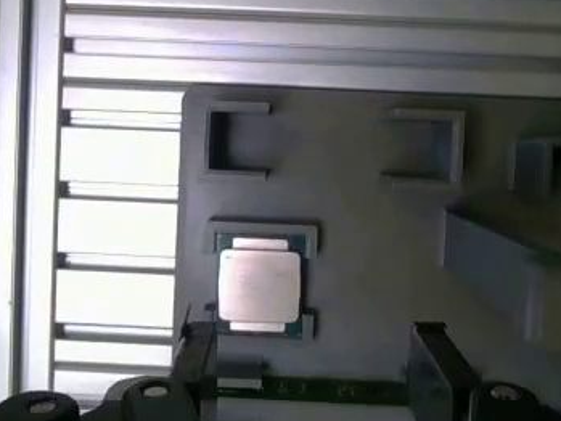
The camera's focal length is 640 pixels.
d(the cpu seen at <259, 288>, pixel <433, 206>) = 103 millimetres
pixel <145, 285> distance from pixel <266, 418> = 98 millimetres
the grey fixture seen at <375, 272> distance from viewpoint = 348 millimetres
